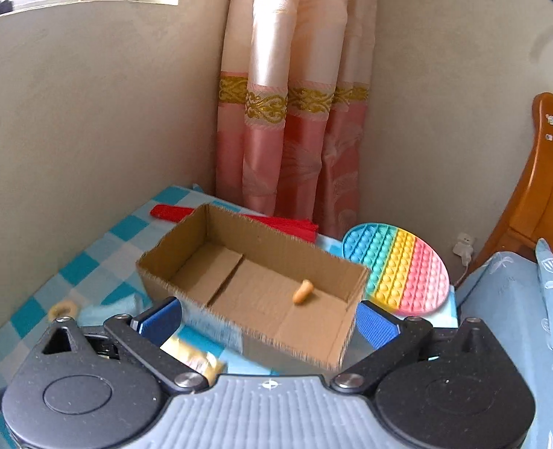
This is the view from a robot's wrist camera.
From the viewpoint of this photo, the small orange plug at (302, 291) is 32 cm away.
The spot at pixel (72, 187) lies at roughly 30 cm from the camera.
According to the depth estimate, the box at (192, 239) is 35 cm from the camera.
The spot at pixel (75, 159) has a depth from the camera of 29 cm.
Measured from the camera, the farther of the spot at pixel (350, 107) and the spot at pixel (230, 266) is the spot at pixel (350, 107).
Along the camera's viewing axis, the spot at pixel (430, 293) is 36 cm out.
